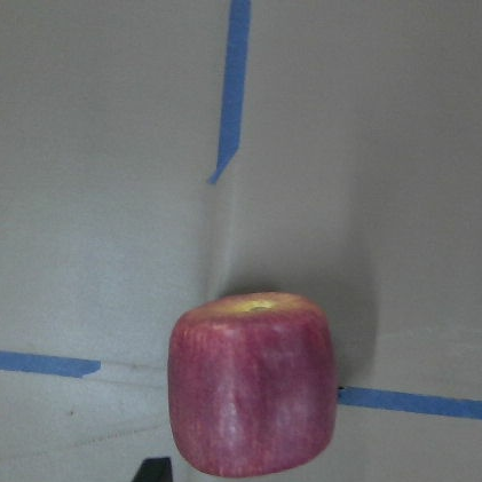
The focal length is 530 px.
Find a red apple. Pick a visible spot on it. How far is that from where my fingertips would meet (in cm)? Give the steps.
Where the fingertips would meet: at (331, 466), depth ≈ 16.0 cm
Red apple: at (252, 386), depth ≈ 20.1 cm
Forward = object depth − fingertip depth = 20.1 − 16.0 = 4.1 cm
Right of the fingertips ≈ -2.7 cm
Down from the fingertips ≈ -1.6 cm
Distance = √(forward² + right² + down²) = √(4.1² + (-2.7)² + (-1.6)²) = 5.2 cm
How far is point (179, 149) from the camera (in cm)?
25.5
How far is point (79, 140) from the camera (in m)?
0.256
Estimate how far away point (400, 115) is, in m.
0.250
